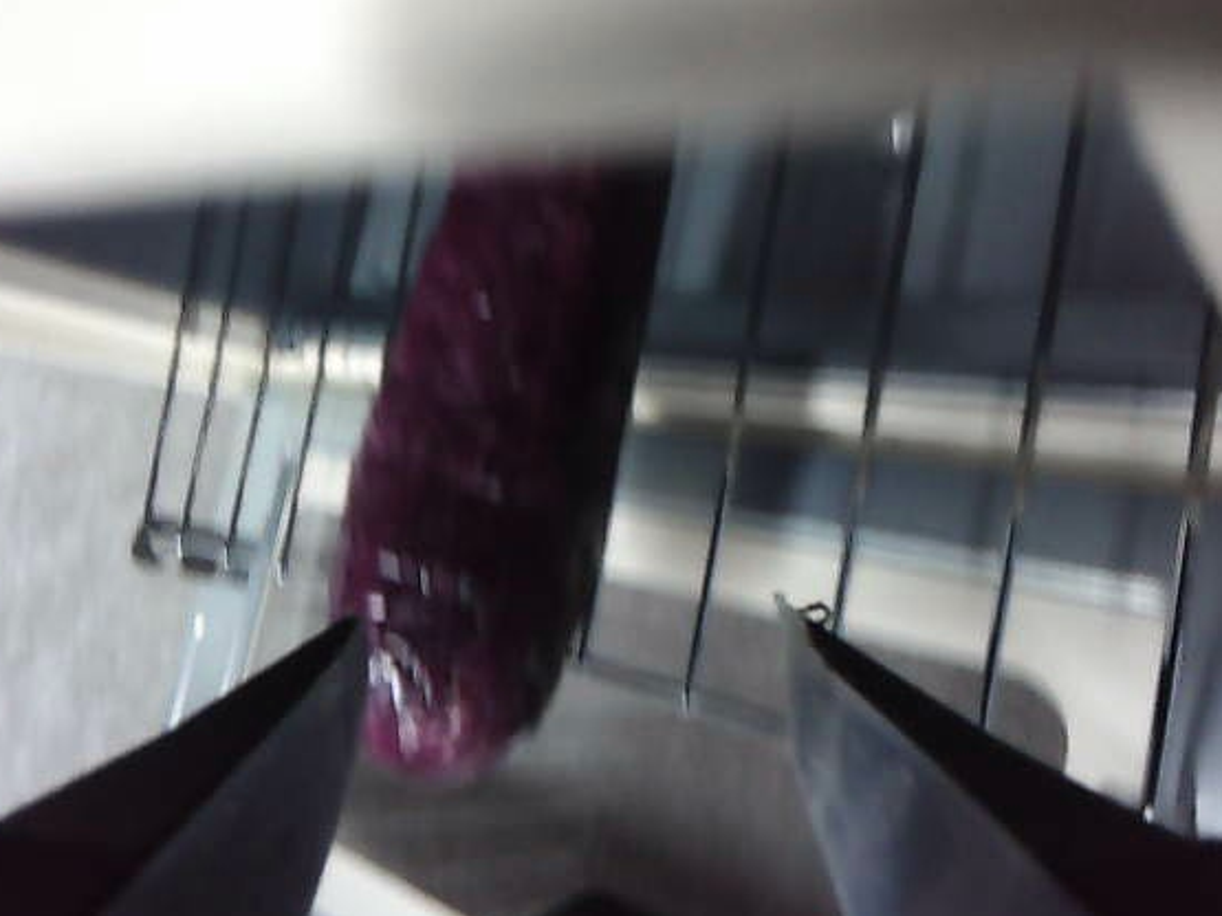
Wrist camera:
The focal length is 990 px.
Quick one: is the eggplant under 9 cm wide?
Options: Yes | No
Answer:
Yes
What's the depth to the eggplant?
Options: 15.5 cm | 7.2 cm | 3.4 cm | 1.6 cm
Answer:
15.5 cm
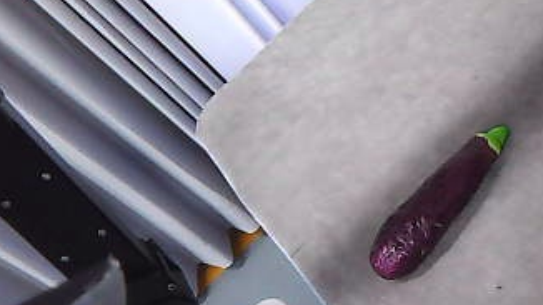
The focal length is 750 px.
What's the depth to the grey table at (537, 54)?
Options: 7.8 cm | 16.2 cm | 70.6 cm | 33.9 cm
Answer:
70.6 cm
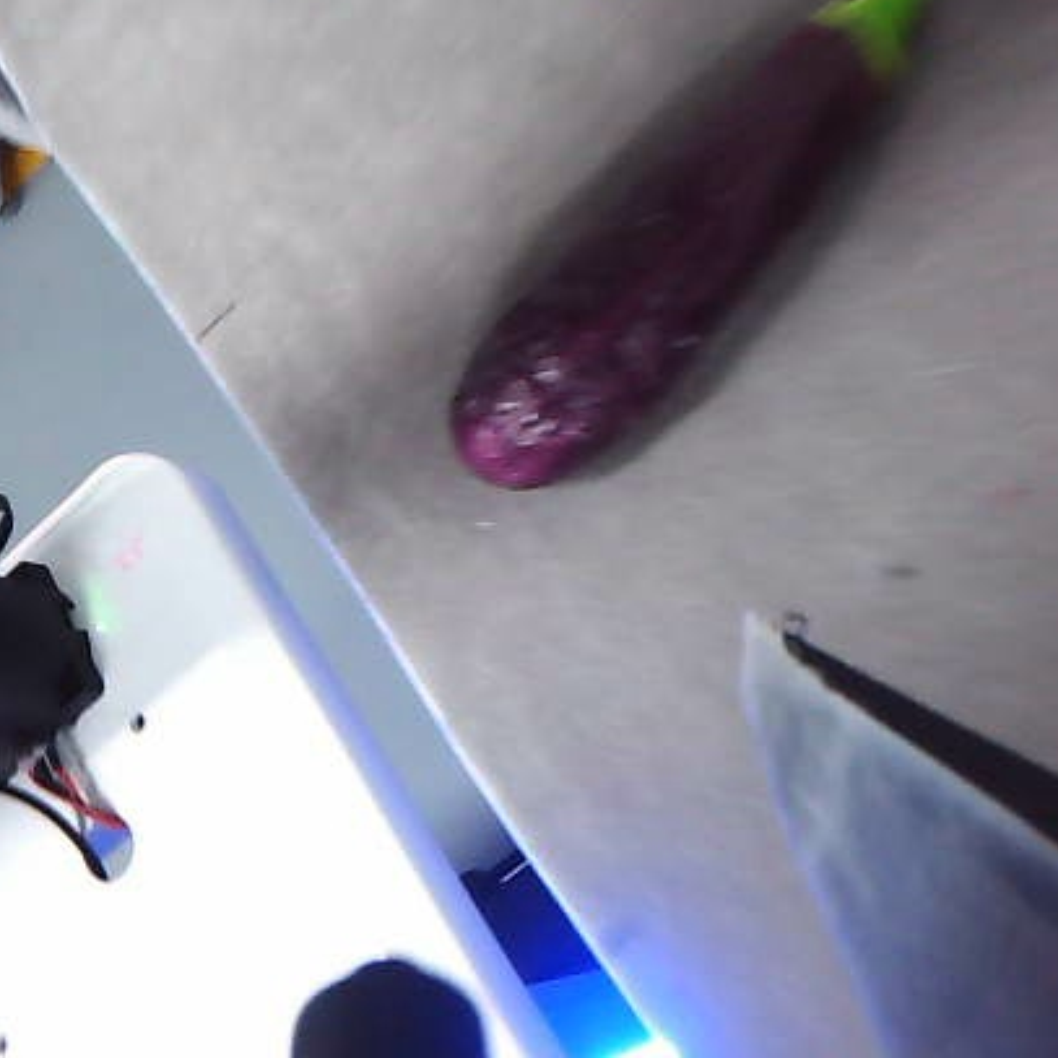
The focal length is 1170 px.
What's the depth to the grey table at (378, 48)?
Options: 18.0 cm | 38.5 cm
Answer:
38.5 cm
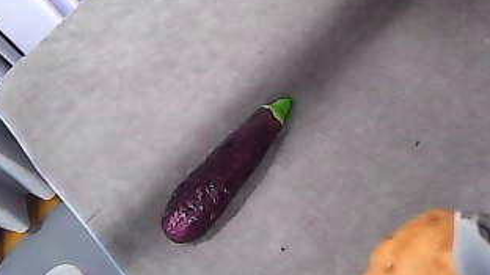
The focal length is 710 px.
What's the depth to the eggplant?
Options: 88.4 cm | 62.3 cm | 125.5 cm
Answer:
62.3 cm
